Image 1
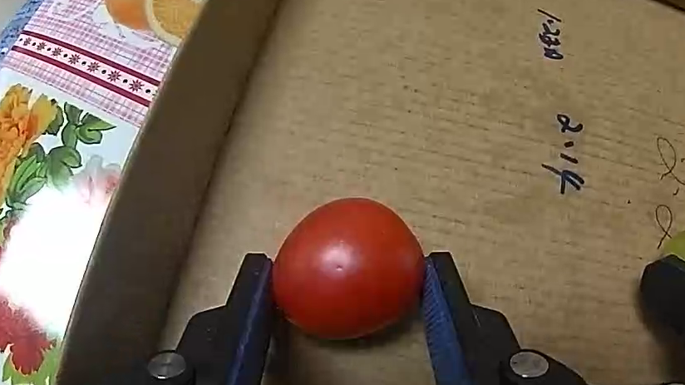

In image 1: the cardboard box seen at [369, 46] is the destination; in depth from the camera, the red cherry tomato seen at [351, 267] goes farther
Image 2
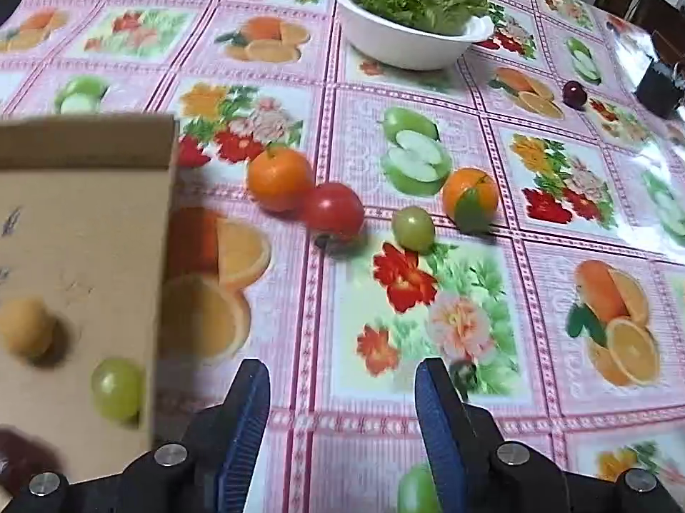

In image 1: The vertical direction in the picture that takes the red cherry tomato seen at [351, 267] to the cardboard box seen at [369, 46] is up.
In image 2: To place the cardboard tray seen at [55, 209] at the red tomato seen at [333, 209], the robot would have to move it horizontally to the right in the image.
